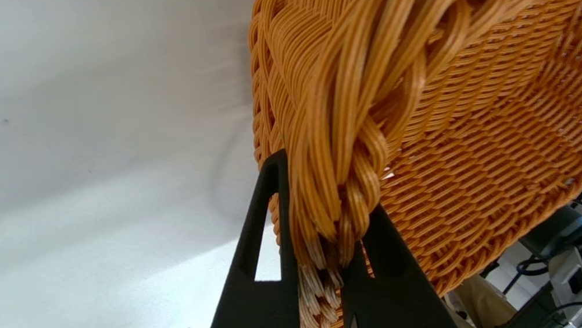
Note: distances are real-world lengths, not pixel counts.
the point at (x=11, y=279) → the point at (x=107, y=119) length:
10.9 cm
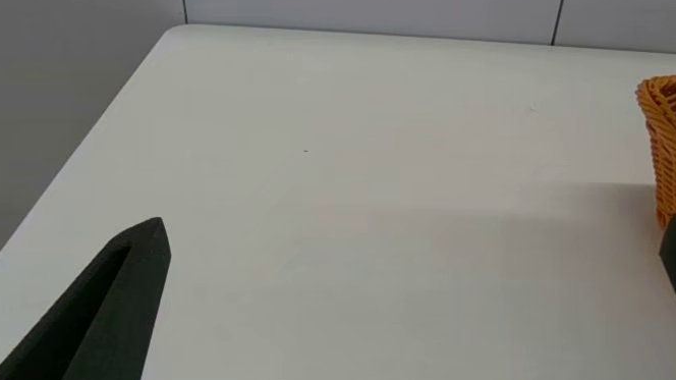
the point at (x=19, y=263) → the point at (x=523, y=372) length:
30.9 cm
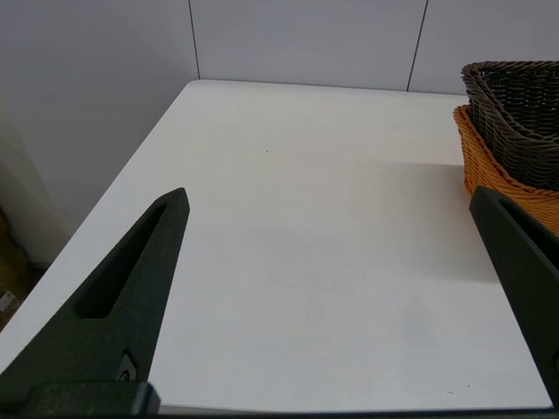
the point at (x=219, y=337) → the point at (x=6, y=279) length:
113.6 cm
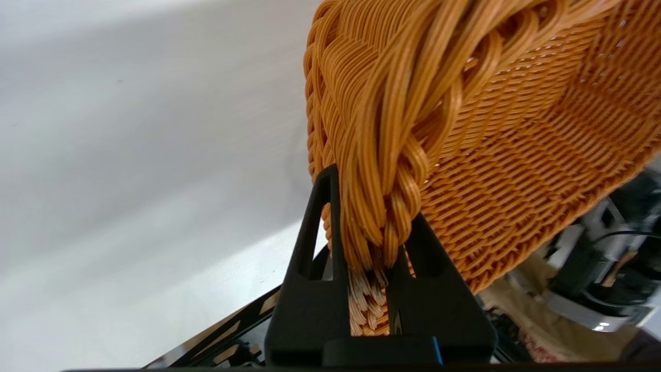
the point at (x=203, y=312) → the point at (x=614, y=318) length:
73.3 cm
